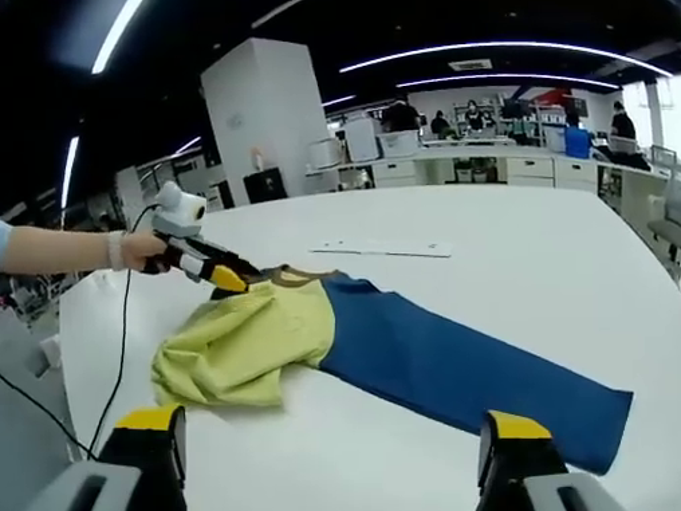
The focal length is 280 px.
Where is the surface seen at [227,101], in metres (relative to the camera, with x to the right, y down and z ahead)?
(-1.280, -1.827, 2.742)

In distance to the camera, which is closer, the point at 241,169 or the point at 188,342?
the point at 188,342

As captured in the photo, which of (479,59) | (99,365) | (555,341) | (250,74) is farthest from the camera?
(479,59)

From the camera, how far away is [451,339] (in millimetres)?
267

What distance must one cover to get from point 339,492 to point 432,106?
6312 mm

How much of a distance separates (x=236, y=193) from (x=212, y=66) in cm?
172.2

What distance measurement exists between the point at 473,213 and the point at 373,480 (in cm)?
57.1

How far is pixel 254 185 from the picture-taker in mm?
2737

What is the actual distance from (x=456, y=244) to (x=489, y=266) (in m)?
0.094

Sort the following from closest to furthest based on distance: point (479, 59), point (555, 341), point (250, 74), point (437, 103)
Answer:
point (555, 341)
point (250, 74)
point (479, 59)
point (437, 103)

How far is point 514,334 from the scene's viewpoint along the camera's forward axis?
245 millimetres

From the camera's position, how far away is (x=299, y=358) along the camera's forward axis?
281mm

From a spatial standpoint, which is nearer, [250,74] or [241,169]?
[250,74]

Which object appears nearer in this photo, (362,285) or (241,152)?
(362,285)

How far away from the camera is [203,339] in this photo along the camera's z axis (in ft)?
0.964

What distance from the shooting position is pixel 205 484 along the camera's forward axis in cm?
15.7

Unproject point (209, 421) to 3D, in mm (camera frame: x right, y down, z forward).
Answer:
(-130, 165, 224)

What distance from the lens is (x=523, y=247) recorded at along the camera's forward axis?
397mm

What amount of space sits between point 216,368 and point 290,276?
0.816 feet

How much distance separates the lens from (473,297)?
32.0cm

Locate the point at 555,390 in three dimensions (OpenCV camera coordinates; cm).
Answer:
(18.7, 10.9, 16.8)

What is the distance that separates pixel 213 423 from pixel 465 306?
12.08 inches

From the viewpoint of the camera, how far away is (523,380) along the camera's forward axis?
19.3cm
